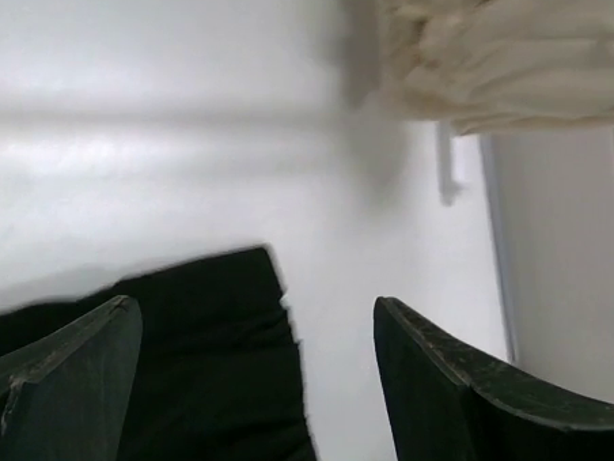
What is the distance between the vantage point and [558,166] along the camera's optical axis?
2.628ft

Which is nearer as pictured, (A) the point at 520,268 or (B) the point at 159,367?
(B) the point at 159,367

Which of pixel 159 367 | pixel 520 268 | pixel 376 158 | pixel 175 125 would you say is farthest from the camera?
pixel 520 268

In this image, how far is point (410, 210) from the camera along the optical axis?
67.1 cm

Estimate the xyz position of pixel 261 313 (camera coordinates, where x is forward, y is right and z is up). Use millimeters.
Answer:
(470, -41, -74)

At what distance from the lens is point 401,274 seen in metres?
0.645

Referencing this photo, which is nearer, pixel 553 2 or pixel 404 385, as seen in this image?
pixel 404 385

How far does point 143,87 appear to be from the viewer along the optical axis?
17.36 inches

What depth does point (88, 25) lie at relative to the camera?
0.414m

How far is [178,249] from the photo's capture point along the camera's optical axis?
447 mm

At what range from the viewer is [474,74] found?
1.646ft

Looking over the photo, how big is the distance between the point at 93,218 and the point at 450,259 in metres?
0.478

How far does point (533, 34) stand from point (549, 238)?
16.59 inches

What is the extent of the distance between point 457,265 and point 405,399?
25.18 inches

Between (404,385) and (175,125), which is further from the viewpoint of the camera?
(175,125)

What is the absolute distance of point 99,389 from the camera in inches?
4.37

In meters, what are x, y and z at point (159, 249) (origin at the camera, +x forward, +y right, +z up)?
(0.435, -0.123, -0.016)

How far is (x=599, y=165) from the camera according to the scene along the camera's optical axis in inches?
30.31

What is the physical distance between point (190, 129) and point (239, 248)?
115 mm

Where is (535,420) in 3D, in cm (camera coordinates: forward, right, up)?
(6.3, 2.7, -2.2)

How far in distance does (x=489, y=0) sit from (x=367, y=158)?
0.659ft

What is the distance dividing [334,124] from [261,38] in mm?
122

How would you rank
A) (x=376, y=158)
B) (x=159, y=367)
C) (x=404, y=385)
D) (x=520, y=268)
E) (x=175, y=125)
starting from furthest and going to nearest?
(x=520, y=268), (x=376, y=158), (x=175, y=125), (x=159, y=367), (x=404, y=385)
